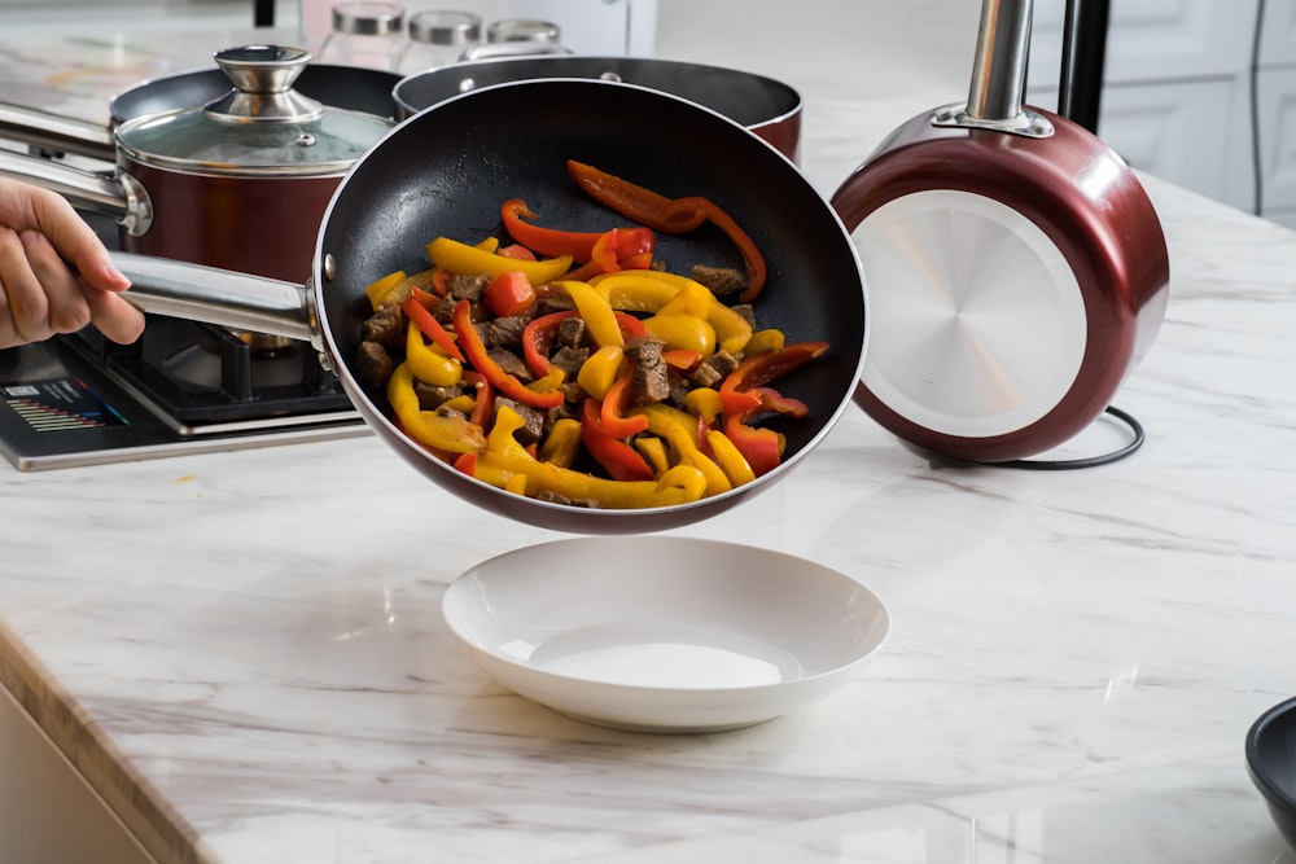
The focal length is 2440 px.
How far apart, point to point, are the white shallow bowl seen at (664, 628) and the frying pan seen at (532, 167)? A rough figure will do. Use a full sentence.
The Euclidean distance from the white shallow bowl seen at (664, 628) to the frying pan seen at (532, 167) measures 28 cm.
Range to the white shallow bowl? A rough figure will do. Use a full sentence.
The camera is separated from the white shallow bowl by 116 cm.
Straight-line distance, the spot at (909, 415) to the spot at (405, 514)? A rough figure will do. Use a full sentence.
The spot at (405, 514) lies at a distance from the spot at (909, 415) of about 29 cm.
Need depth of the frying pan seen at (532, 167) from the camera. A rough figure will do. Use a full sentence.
The camera sees the frying pan seen at (532, 167) at a depth of 130 cm.
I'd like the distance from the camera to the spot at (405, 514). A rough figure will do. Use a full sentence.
The z-distance from the camera to the spot at (405, 514) is 130 cm.
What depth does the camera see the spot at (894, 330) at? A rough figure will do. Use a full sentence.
The spot at (894, 330) appears at a camera distance of 135 cm.
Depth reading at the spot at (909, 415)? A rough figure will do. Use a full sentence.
The spot at (909, 415) has a depth from the camera of 136 cm.
